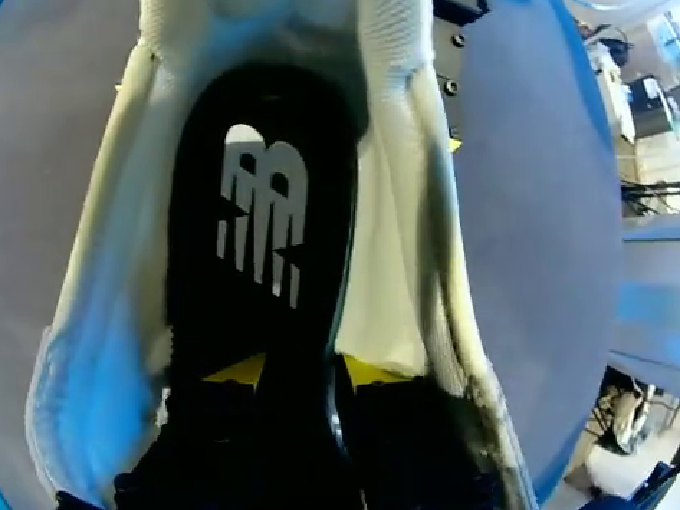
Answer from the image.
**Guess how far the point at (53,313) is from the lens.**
Somewhere near 10.6 cm.

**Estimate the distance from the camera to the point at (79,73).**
Estimated at 10.1 cm.

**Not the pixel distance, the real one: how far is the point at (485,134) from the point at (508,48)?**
The distance is about 9.7 cm.

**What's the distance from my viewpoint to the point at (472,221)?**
The point at (472,221) sits about 15.9 cm away.

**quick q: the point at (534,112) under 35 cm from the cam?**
yes

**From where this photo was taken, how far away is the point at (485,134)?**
I'd estimate 16.1 cm.

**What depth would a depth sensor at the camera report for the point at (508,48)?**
Around 17.0 cm.

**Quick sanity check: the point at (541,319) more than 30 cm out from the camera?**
no

